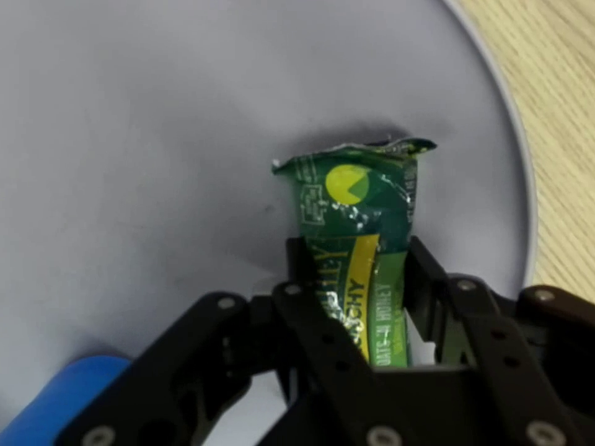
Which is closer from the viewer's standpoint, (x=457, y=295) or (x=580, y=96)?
(x=457, y=295)

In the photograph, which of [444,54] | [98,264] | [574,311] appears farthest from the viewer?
[98,264]

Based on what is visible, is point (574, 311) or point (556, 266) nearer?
point (574, 311)

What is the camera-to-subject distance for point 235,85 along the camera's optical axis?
0.16m

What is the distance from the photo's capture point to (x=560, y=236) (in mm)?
184

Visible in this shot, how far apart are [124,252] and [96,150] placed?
0.04m

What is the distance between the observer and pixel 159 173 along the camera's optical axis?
168 mm

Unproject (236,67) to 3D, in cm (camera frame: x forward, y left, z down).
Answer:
(15.8, 2.2, -5.5)

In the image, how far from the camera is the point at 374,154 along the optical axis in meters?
0.15

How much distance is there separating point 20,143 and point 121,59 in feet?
0.17

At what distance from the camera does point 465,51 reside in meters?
0.15

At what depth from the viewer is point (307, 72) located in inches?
6.25

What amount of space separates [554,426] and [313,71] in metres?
0.12

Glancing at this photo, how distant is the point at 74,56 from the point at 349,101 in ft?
0.32

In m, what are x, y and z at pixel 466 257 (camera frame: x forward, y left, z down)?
(0.178, -0.065, 0.013)

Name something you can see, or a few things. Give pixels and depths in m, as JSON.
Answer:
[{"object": "green foil-wrapped bar", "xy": [360, 207], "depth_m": 0.146}]

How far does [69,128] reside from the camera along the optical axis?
0.16m

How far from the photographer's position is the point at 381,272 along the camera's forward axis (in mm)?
153
